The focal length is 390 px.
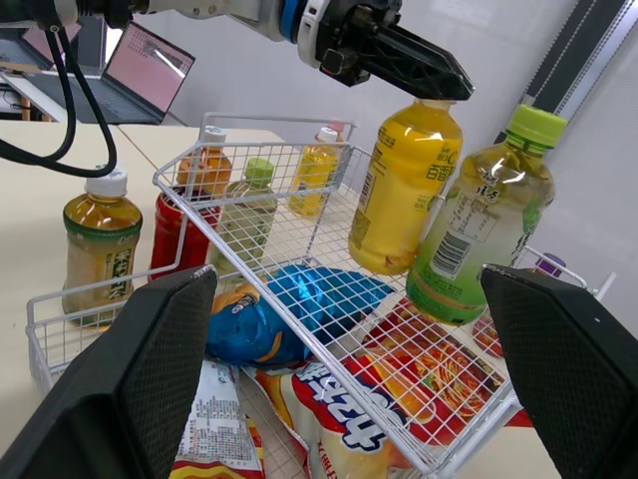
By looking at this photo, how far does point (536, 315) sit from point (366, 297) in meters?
0.288

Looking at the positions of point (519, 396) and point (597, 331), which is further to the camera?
point (519, 396)

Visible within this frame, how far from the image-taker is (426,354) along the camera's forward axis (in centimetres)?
30.6

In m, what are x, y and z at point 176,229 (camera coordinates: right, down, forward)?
(-0.137, -0.012, 0.365)

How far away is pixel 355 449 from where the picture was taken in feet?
0.848

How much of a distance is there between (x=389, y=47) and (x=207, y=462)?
0.292 meters

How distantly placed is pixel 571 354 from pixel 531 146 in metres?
0.197

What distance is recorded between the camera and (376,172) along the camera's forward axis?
0.934ft

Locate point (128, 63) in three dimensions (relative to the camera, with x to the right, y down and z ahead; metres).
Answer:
(-0.603, -0.555, 1.194)

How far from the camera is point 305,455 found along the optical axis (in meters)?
0.295

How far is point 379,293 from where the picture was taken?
37.2 centimetres

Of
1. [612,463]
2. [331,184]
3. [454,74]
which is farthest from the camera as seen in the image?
[331,184]

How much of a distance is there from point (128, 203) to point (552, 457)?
0.342 m

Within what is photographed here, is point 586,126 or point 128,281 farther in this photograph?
point 586,126

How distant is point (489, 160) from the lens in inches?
9.46

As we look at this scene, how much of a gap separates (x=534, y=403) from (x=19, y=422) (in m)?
0.341

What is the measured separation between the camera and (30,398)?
0.958 feet

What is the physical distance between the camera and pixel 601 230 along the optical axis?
0.703 meters

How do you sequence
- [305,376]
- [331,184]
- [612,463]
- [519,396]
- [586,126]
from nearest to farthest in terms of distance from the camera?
1. [612,463]
2. [519,396]
3. [305,376]
4. [331,184]
5. [586,126]

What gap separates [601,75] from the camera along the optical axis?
0.669 m

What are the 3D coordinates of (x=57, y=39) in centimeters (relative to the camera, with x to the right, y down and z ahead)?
(-17.8, -13.6, 25.7)

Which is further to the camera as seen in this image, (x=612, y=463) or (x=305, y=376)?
(x=305, y=376)

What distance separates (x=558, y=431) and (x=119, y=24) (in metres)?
0.326
